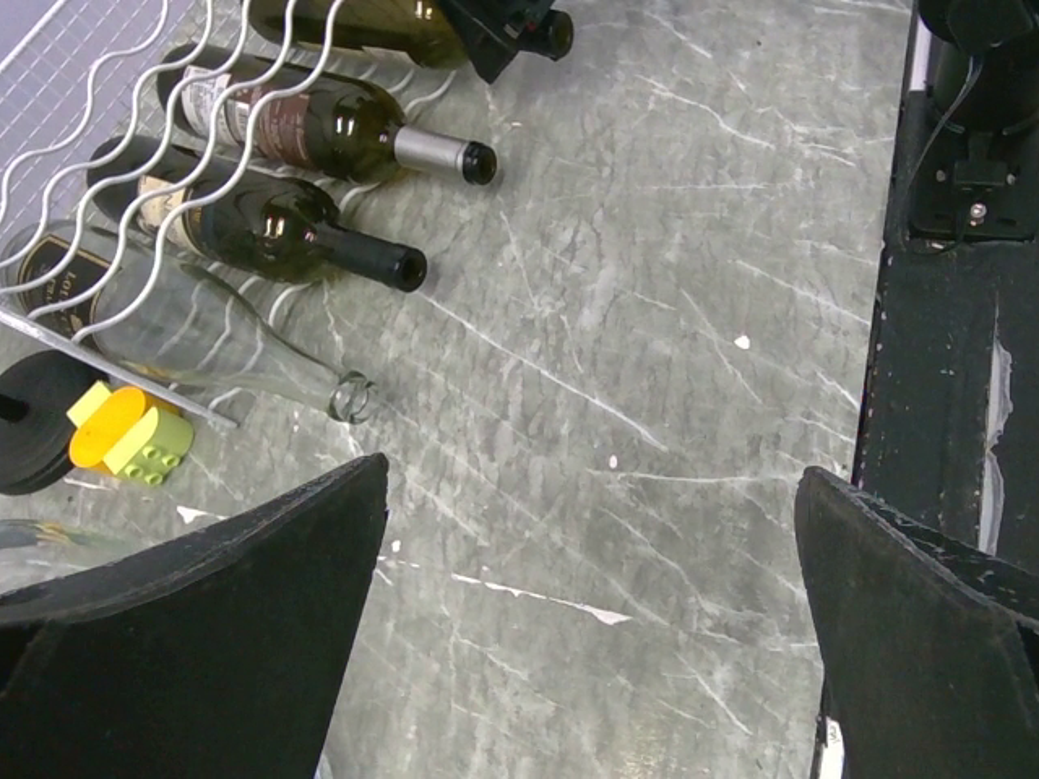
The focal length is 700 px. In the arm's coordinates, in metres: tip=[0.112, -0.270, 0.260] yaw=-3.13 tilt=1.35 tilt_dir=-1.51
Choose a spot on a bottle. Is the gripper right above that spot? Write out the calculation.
Bottle: at (335, 130)
Going straight down, the gripper lands at: (711, 632)
Offset right in the image ≈ -0.240 m
Offset up in the image ≈ 0.332 m
Image right, in the arm's axes = (cos(yaw), sin(yaw)) = (cos(-3.13), sin(-3.13)) = (-1.000, -0.012)
Image up, in the arm's axes = (-sin(yaw), cos(yaw)) = (0.012, -1.000)
Move = offset right × image right + offset up × image up = -0.240 × (-1.000, -0.012) + 0.332 × (0.012, -1.000) = (0.244, -0.329) m
Goal = tip + move = (0.112, -0.270) + (0.244, -0.329) = (0.356, -0.599) m
Length of the move = √(0.244² + (-0.329)²) = 0.410 m
Lined up (within 0.02 m)? 0.410 ≥ 0.02, so no
